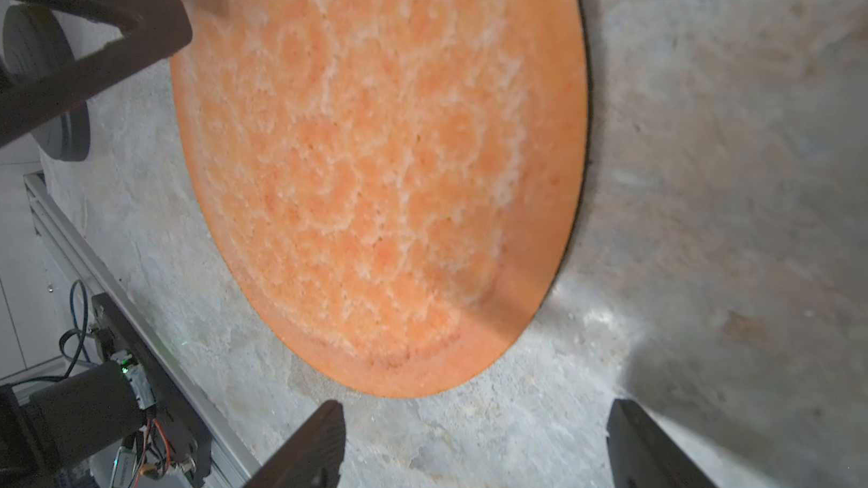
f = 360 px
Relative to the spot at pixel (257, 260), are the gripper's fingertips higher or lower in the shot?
Lower.

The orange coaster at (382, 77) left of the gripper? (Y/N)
Y

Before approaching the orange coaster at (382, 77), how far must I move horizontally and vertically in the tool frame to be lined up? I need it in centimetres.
Left: 3.3 centimetres and up: 6.9 centimetres.

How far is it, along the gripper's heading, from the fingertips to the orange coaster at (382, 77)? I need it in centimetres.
About 5.9 centimetres.

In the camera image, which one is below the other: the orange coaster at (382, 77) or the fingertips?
The fingertips.

